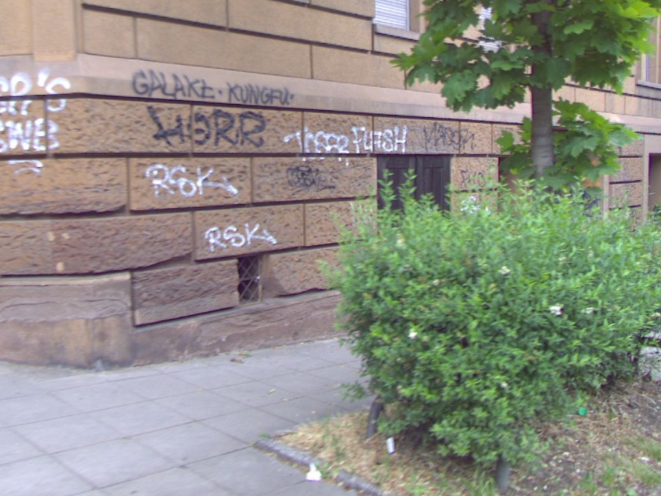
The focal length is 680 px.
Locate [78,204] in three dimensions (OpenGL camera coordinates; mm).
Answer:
(-1904, 313, -4914)

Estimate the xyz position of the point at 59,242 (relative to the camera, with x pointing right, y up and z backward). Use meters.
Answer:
(-2.06, 0.03, -4.94)

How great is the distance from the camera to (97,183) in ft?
16.3

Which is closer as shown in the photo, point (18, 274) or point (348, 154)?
point (18, 274)

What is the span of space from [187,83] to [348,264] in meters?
2.68

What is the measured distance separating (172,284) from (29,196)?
137 cm

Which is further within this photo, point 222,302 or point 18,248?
point 222,302

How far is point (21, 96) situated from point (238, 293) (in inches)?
106

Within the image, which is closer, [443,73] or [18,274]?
[443,73]

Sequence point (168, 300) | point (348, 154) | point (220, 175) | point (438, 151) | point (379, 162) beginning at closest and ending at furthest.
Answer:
point (168, 300) < point (220, 175) < point (348, 154) < point (379, 162) < point (438, 151)

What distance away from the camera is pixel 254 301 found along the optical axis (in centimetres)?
645

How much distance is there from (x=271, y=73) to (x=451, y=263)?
370 cm

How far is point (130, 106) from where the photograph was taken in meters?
5.16

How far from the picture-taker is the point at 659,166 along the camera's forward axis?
50.9 feet

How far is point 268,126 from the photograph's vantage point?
6.36 m

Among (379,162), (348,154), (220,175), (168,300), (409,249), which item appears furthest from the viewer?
(379,162)

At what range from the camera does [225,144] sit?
5.94 metres

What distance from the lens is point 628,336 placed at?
821 cm

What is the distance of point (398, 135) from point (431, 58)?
11.2 feet

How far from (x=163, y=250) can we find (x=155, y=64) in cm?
147

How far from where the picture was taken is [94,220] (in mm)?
4969

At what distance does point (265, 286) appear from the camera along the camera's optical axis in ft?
21.4

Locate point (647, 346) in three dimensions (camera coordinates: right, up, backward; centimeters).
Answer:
(314, -95, -762)
